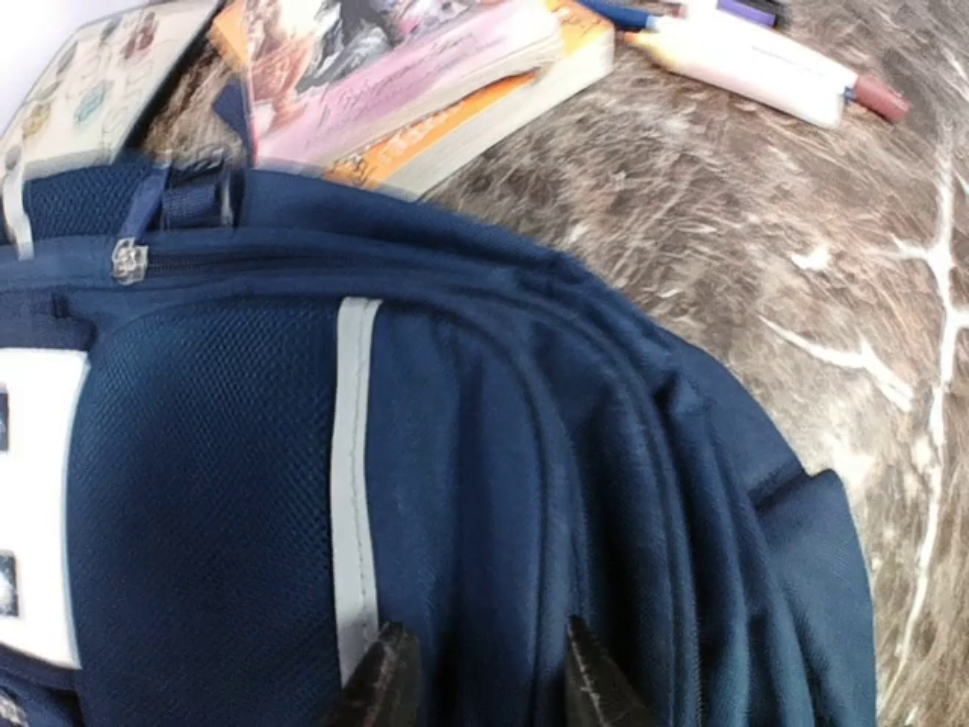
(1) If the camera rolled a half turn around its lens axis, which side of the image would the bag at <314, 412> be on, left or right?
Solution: right
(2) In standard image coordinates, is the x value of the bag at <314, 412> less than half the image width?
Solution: yes
